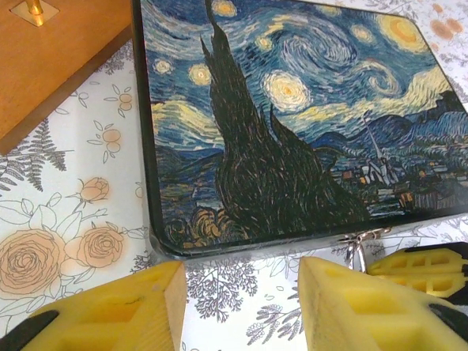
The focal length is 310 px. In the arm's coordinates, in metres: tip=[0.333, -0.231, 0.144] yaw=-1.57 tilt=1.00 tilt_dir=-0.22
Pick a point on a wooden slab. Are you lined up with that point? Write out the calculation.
Wooden slab: pixel (34, 66)
Spot straight below the gripper: (212, 290)
Error right in the picture ≈ -0.125 m
Error up in the picture ≈ 0.158 m
Picture right, in the arm's axes = (cos(yaw), sin(yaw)) = (cos(-1.57), sin(-1.57)) = (0.001, -1.000)
Picture up, in the arm's axes = (-sin(yaw), cos(yaw)) = (1.000, 0.001)
Move = error right × picture right + error up × picture up = -0.125 × (0.001, -1.000) + 0.158 × (1.000, 0.001) = (0.158, 0.125) m
Target = tip + move = (0.333, -0.231) + (0.158, 0.125) = (0.491, -0.106) m
Length of the move = √(0.158² + 0.125²) = 0.201 m
Lined up (within 0.02 m)? 0.201 ≥ 0.02, so no
